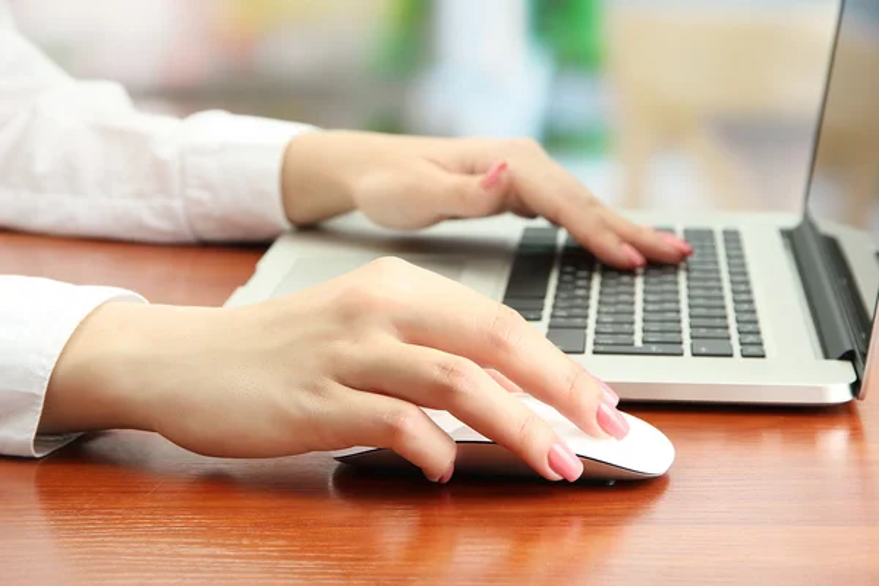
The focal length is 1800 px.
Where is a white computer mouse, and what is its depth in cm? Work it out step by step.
Position in the image: (503, 463)
Edge pixels: (336, 451), (673, 449)
Span in the image = sqrt((673 - 336)**2 + (451 - 449)**2) = 337 px
True span ~ 11.1 cm
Distance from the camera = focal length * true span / span in the image = 1800 * 11.1 / 337 = 59.3 cm
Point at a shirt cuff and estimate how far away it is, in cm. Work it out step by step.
Position in the image: (236, 175)
Edge pixels: (233, 239), (238, 116)
Span in the image = sqrt((238 - 233)**2 + (239 - 116)**2) = 123 px
True span ~ 5.8 cm
Distance from the camera = focal length * true span / span in the image = 1800 * 5.8 / 123 = 84.9 cm
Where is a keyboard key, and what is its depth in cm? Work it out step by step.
Position in the image: (639, 350)
Edge pixels: (592, 349), (683, 350)
Span in the image = sqrt((683 - 592)**2 + (350 - 349)**2) = 91 px
True span ~ 3.4 cm
Distance from the camera = focal length * true span / span in the image = 1800 * 3.4 / 91 = 67.3 cm
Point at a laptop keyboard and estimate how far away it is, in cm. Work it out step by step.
Position in the image: (639, 299)
Edge pixels: (507, 287), (756, 311)
Span in the image = sqrt((756 - 507)**2 + (311 - 287)**2) = 250 px
True span ~ 10.1 cm
Distance from the camera = focal length * true span / span in the image = 1800 * 10.1 / 250 = 72.7 cm
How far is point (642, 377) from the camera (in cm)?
65.4
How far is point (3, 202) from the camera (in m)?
0.855
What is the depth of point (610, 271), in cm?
77.2
